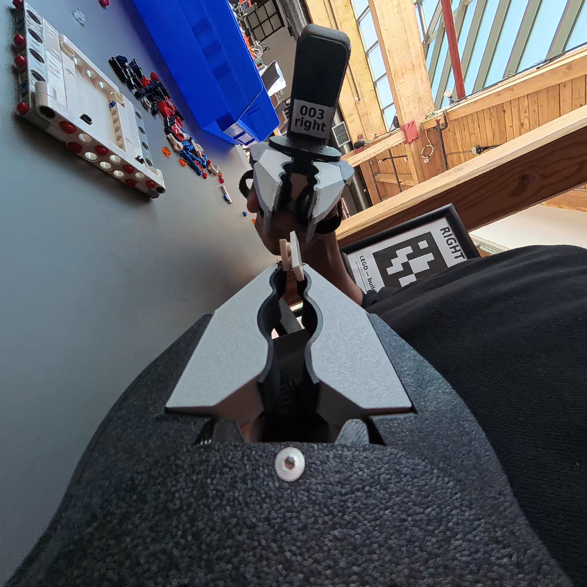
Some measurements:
### Let me know the depth of point (25, 136). Give it in millimeters.
113

### Let me know the depth of point (444, 90). Give it in millimeters.
4479

### Let me know the depth of point (255, 246). Give it in millimeters.
370

